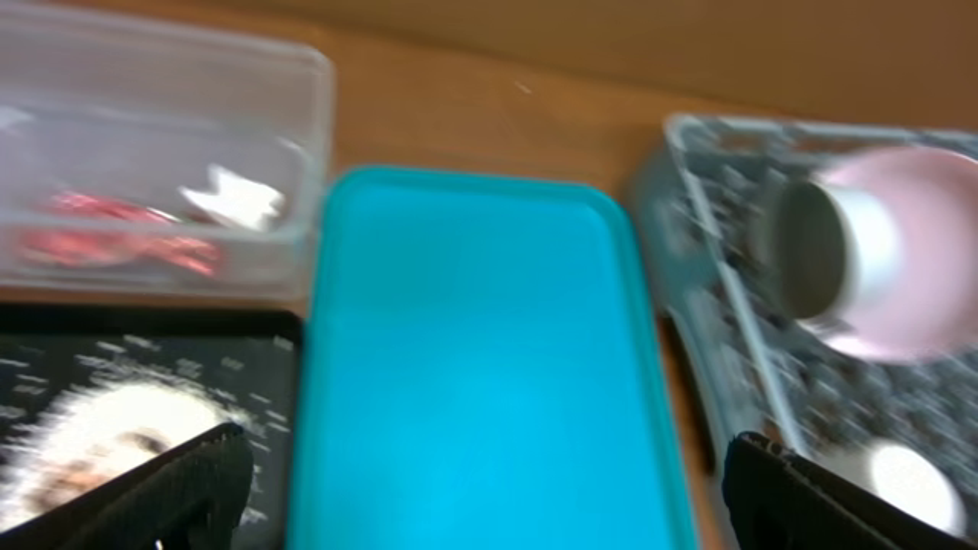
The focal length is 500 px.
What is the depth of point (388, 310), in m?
0.431
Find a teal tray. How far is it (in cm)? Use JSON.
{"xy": [486, 434], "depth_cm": 40.2}
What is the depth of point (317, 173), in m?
0.398
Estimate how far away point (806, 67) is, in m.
0.634
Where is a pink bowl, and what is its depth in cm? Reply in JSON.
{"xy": [919, 323], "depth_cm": 41.4}
